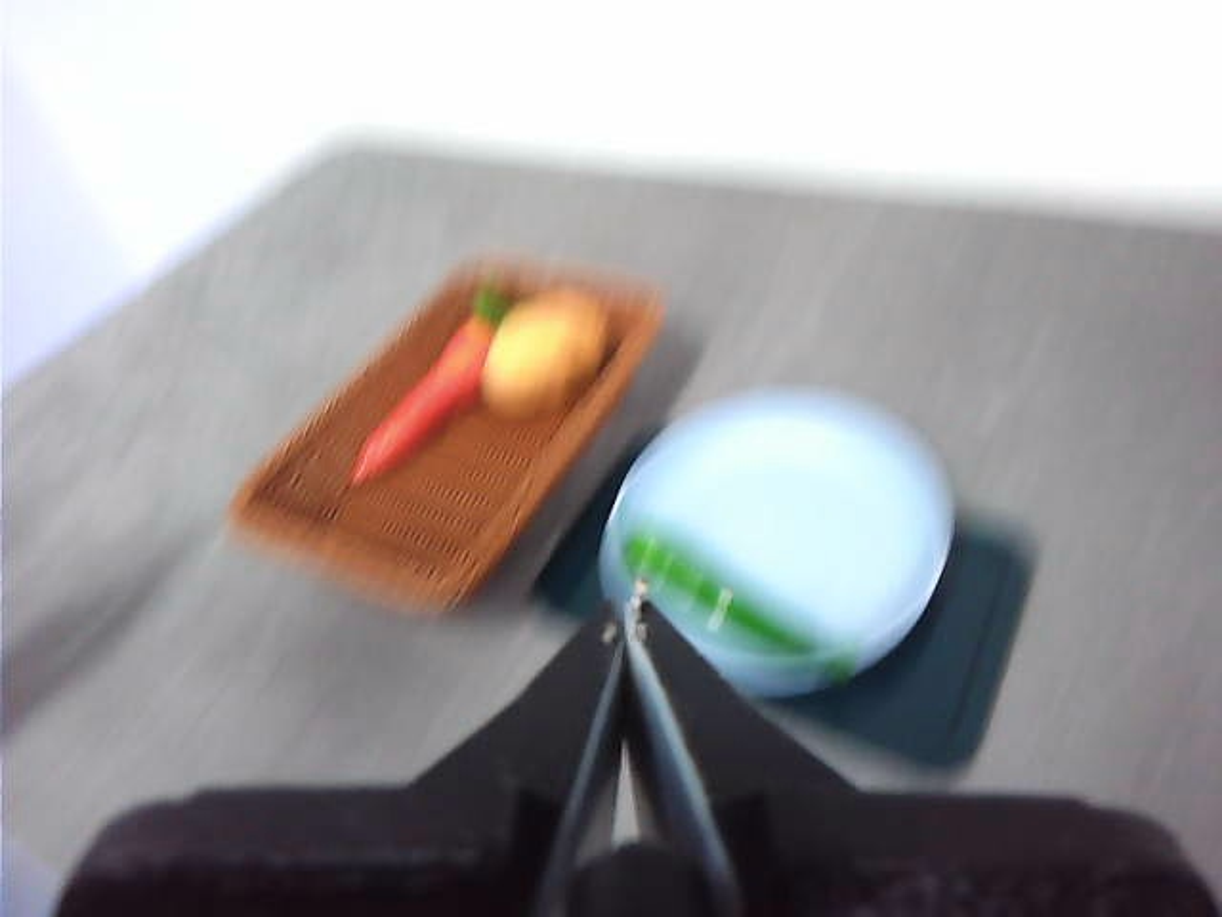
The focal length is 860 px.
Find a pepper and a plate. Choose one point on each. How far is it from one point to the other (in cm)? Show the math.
Pepper: at (736, 602), depth ~ 49.3 cm
Plate: at (802, 497), depth ~ 54.1 cm
Difference in the image plane ~ 7.5 cm
Depth difference = 54.1 - 49.3 = 4.8 cm
Total distance = sqrt(difference in the image plane**2 + depth difference**2) = sqrt(7.5**2 + 4.8**2) = 8.9 cm
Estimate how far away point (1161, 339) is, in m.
0.59
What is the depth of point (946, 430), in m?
0.57
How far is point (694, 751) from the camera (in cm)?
8.6
